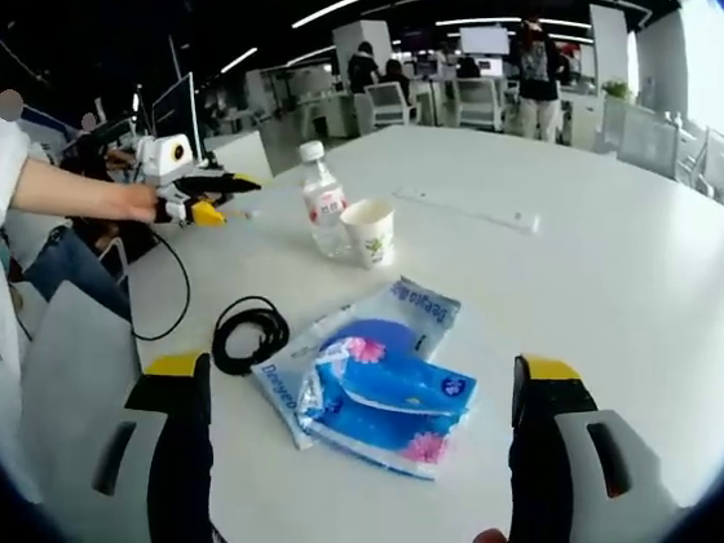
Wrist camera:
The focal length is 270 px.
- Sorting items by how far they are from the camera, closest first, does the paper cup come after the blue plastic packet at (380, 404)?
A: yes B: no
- A: yes
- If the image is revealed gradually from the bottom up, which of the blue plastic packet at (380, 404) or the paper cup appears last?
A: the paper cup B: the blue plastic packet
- A: the paper cup
